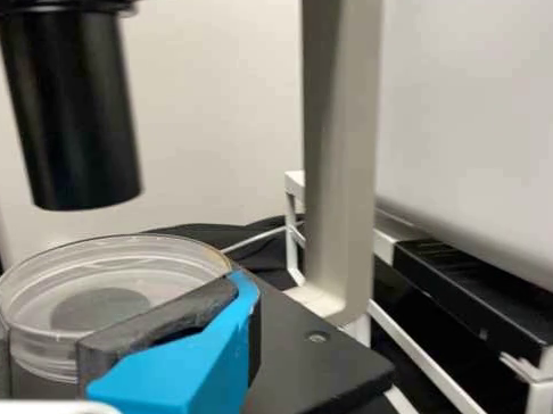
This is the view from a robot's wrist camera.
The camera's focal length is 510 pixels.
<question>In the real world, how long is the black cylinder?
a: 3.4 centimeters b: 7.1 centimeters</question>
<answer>b</answer>
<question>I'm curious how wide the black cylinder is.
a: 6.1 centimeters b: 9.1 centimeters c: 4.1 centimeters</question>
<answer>c</answer>
